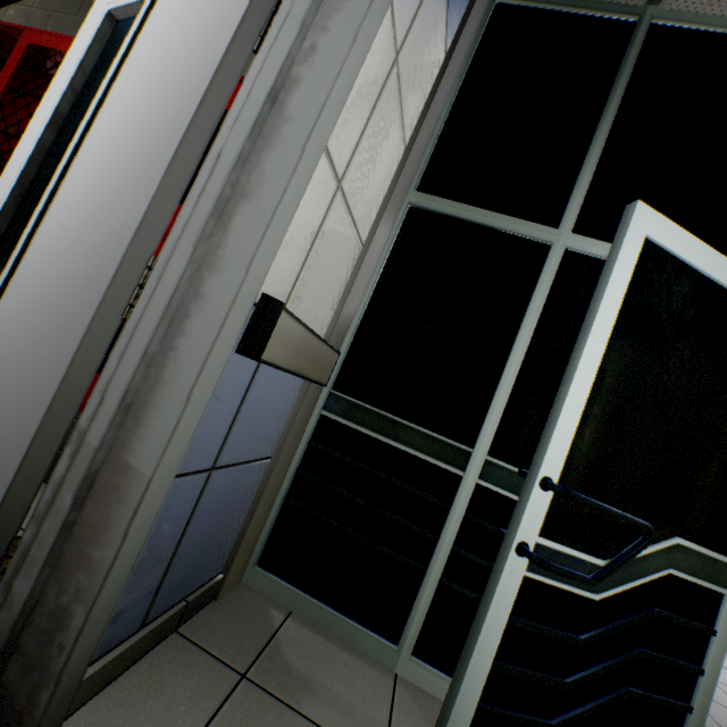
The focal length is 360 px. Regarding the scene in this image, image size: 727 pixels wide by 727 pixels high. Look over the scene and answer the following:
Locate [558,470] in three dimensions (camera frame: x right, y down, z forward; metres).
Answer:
(0.63, 0.35, 1.18)

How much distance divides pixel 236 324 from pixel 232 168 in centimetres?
38

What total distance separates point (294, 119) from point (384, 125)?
588mm

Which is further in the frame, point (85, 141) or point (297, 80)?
point (85, 141)

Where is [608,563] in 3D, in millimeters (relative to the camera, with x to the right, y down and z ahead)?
(754, 617, 1119)

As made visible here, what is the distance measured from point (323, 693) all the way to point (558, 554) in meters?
0.93

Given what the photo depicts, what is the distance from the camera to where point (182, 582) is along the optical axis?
1.21 metres

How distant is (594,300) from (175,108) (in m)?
1.38

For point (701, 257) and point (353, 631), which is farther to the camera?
point (353, 631)

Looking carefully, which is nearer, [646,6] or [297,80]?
[297,80]

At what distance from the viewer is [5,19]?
95.8 inches

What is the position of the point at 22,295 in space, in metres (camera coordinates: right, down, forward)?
(-0.95, -0.19, 1.01)

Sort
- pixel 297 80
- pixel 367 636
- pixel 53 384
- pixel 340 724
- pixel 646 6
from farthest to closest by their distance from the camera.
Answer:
pixel 646 6 → pixel 367 636 → pixel 340 724 → pixel 297 80 → pixel 53 384

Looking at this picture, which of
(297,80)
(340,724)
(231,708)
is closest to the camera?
(297,80)

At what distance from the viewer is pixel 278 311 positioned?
1034 millimetres

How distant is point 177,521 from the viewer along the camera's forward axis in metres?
1.05

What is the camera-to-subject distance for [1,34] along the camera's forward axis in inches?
80.7

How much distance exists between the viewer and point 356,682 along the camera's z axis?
1364 millimetres

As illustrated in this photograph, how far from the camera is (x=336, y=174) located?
1162mm

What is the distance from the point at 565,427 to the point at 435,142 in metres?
1.55

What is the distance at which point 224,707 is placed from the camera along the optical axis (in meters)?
1.07

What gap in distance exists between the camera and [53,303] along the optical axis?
0.93 meters

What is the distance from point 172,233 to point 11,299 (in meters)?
0.55
